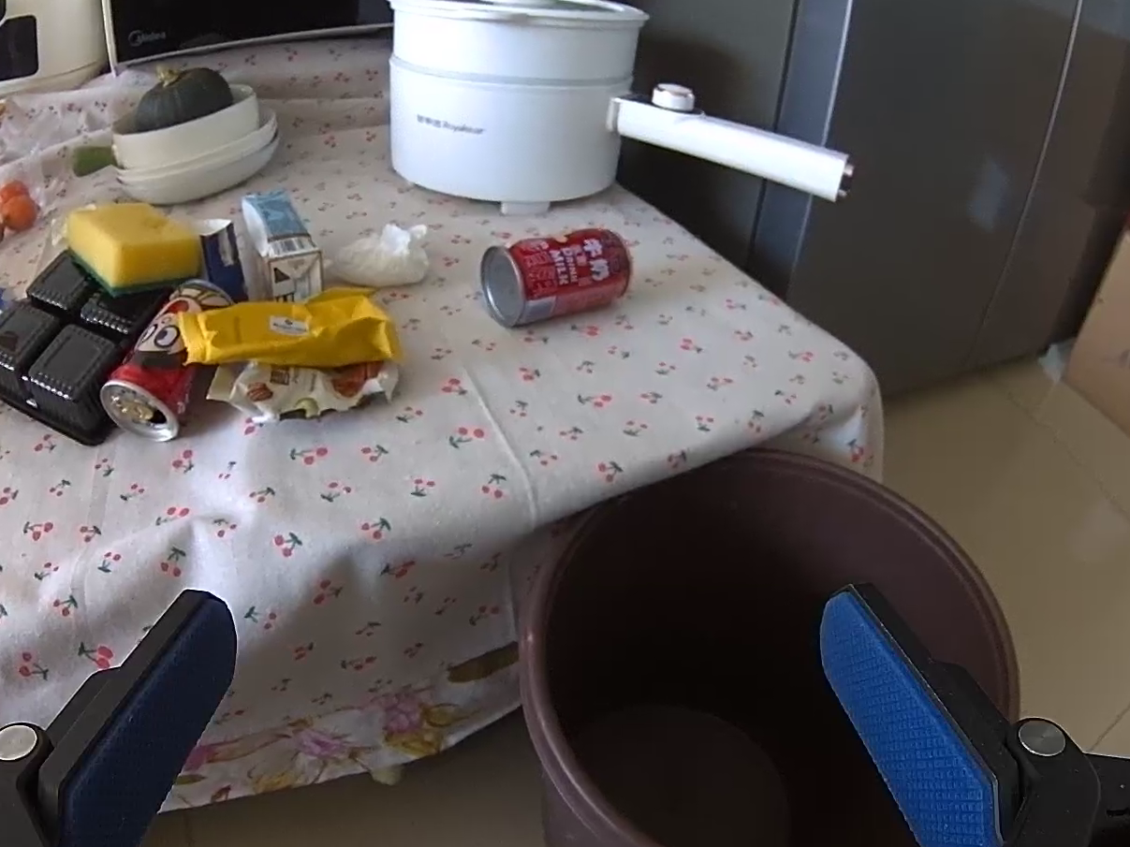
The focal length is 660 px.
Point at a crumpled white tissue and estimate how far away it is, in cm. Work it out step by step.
Location: (386, 258)
Opposite edges: (379, 230), (379, 288)
Apparent span = 288 − 230 = 58 px
Real span ≈ 4.0 cm
Depth = focal length × real span ÷ apparent span = 660 × 4.0 ÷ 58 = 45.5 cm
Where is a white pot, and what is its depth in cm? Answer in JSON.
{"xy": [513, 101], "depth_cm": 52.1}
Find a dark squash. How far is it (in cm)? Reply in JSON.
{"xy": [185, 97], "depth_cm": 54.2}
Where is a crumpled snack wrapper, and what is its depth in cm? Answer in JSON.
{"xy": [301, 393], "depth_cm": 31.0}
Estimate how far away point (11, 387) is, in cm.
30.2
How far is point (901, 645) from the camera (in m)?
0.083
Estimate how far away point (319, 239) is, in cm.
50.1
